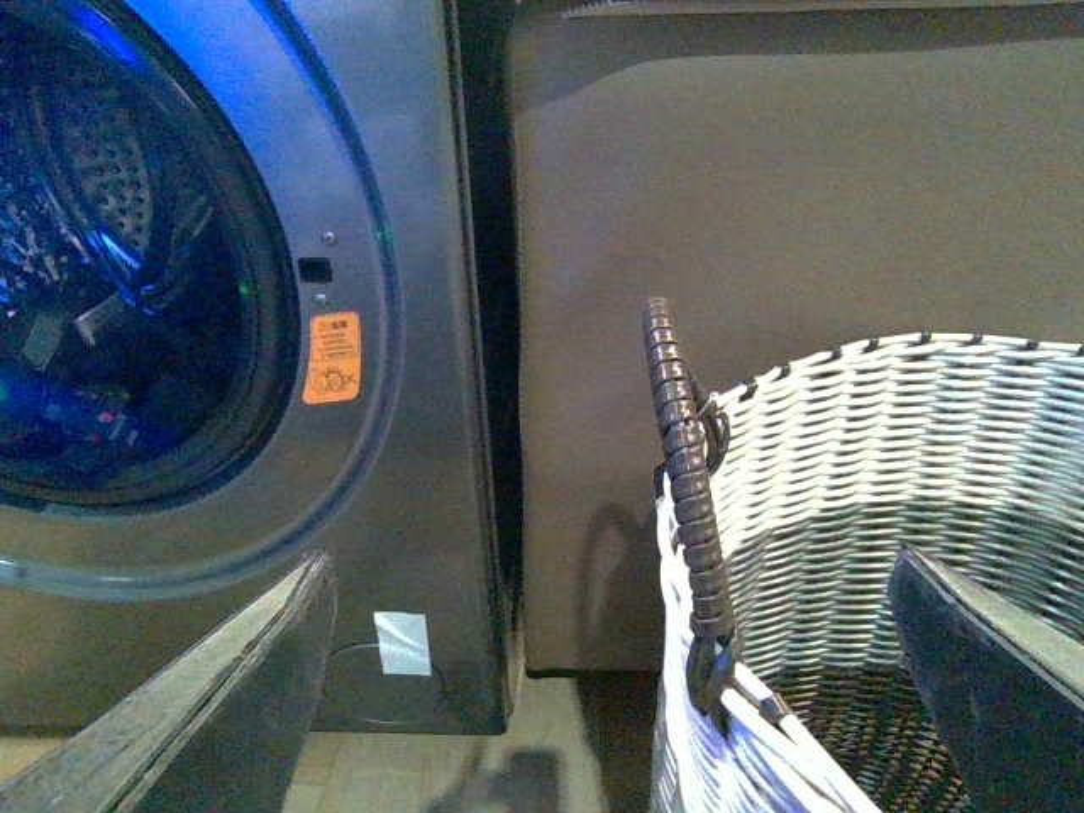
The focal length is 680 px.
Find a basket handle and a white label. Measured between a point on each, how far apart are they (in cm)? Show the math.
Basket handle: pixel (690, 444), depth ≈ 20.0 cm
White label: pixel (400, 630), depth ≈ 52.8 cm
Difference in the image plane ≈ 22.3 cm
Depth difference = 52.8 - 20.0 = 32.8 cm
Total distance = √(difference in the image plane² + depth difference²) = √(22.3² + 32.8²) = 39.7 cm
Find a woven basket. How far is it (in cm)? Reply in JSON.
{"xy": [939, 444], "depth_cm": 43.6}
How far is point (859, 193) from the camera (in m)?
0.368
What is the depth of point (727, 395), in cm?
33.3
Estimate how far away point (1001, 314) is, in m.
0.404
